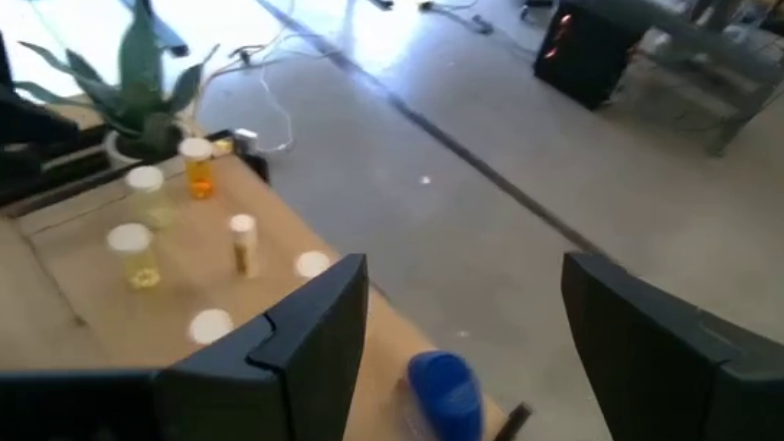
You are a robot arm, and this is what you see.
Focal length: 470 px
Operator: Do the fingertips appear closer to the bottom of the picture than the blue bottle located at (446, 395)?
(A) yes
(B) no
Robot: B
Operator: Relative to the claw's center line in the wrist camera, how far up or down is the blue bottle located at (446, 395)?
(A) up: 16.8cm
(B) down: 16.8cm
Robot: B
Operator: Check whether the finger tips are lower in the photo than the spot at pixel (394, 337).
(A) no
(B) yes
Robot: A
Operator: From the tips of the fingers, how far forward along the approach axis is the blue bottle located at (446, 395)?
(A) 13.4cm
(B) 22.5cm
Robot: A
